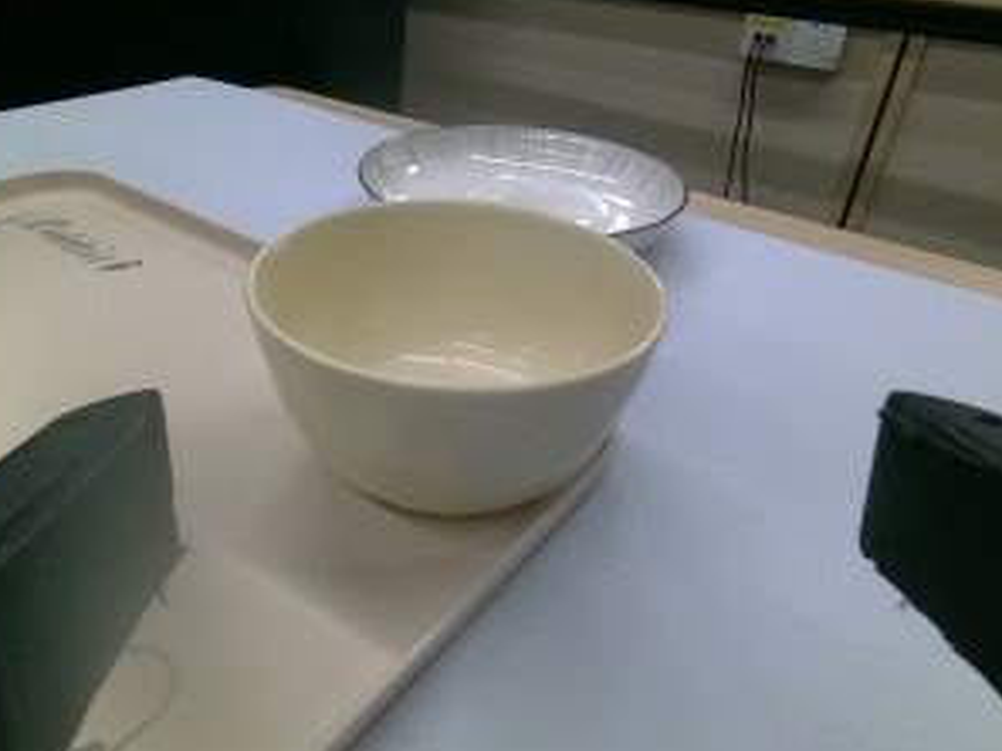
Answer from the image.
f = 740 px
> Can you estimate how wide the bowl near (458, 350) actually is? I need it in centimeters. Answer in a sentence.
The breadth of the bowl near (458, 350) is about 10.2cm.
